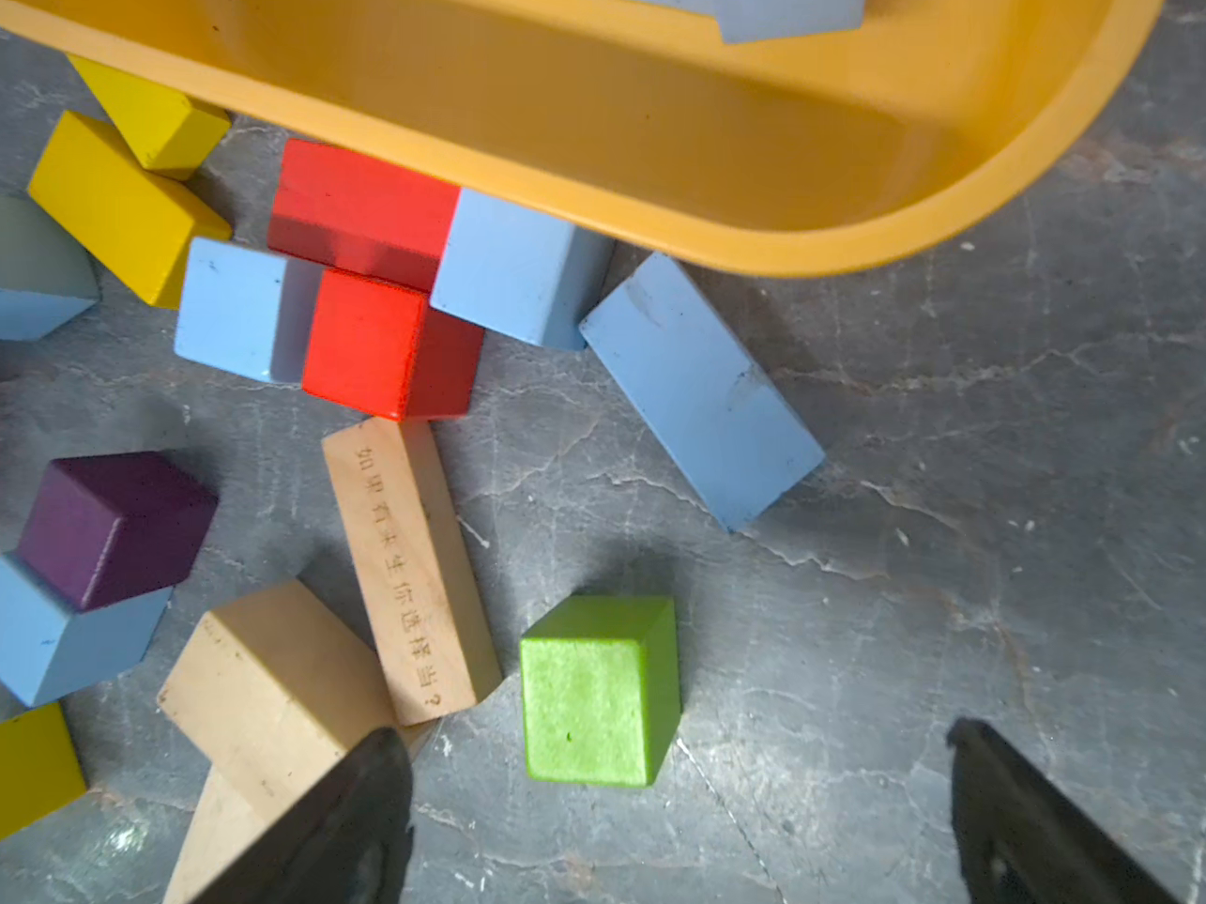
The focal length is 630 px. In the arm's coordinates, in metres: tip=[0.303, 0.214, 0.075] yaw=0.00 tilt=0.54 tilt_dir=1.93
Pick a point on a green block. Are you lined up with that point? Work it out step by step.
Green block: at (600, 651)
Going straight down, the gripper lands at: (735, 618)
Gap right in the picture: about -0.026 m
Gap up in the picture: about 0.000 m
Picture right, in the arm's axes = (cos(yaw), sin(yaw)) = (cos(0.00), sin(0.00)) = (1.000, 0.000)
Picture up, in the arm's axes = (-sin(yaw), cos(yaw)) = (0.000, 1.000)
Move = gap right * picture right + gap up * picture up = -0.026 * (1.000, 0.000) + 0.000 * (0.000, 1.000) = (-0.026, 0.000) m
New position = tip + move = (0.303, 0.214) + (-0.026, 0.000) = (0.277, 0.214) m
Distance to move = sqrt((-0.026)^2 + 0.000^2) = 0.026 m
Lined up (within 0.02 m)? 0.026 >= 0.02, so no
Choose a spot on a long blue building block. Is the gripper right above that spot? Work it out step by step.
Long blue building block: at (519, 279)
Going straight down, the gripper lands at: (735, 618)
Gap right in the picture: about -0.046 m
Gap up in the picture: about 0.077 m
Picture right, in the arm's axes = (cos(yaw), sin(yaw)) = (cos(0.00), sin(0.00)) = (1.000, 0.000)
Picture up, in the arm's axes = (-sin(yaw), cos(yaw)) = (0.000, 1.000)
Move = gap right * picture right + gap up * picture up = -0.046 * (1.000, 0.000) + 0.077 * (0.000, 1.000) = (-0.046, 0.077) m
New position = tip + move = (0.303, 0.214) + (-0.046, 0.077) = (0.257, 0.291) m
Distance to move = sqrt((-0.046)^2 + 0.077^2) = 0.090 m
Lined up (within 0.02 m)? 0.090 >= 0.02, so no
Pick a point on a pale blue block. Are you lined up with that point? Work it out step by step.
Pale blue block: at (50, 651)
Going straight down, the gripper lands at: (735, 618)
Gap right in the picture: about -0.184 m
Gap up in the picture: about -0.013 m
Picture right, in the arm's axes = (cos(yaw), sin(yaw)) = (cos(0.00), sin(0.00)) = (1.000, 0.000)
Picture up, in the arm's axes = (-sin(yaw), cos(yaw)) = (0.000, 1.000)
Move = gap right * picture right + gap up * picture up = -0.184 * (1.000, 0.000) + (-0.013) * (0.000, 1.000) = (-0.184, -0.013) m
New position = tip + move = (0.303, 0.214) + (-0.184, -0.013) = (0.119, 0.201) m
Distance to move = sqrt((-0.184)^2 + (-0.013)^2) = 0.184 m
Lined up (within 0.02 m)? 0.184 >= 0.02, so no
